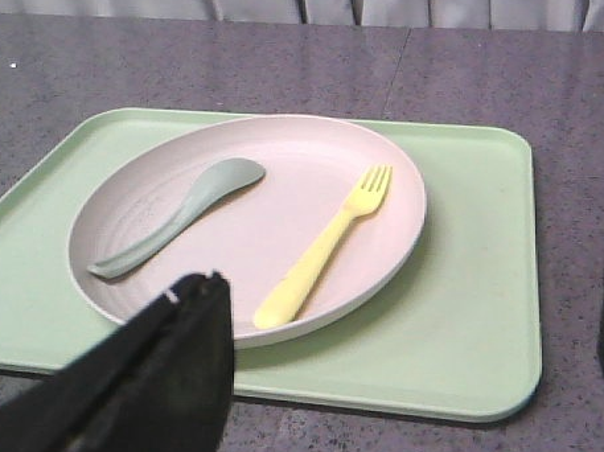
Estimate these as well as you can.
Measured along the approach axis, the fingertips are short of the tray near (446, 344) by 19.9 cm.
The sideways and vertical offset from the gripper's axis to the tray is 2.2 cm to the right and 16.3 cm down.
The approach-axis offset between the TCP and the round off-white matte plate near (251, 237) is 28.8 cm.
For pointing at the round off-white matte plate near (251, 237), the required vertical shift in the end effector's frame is down.
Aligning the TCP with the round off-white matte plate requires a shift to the left.
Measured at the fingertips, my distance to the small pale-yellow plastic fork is 28.1 cm.
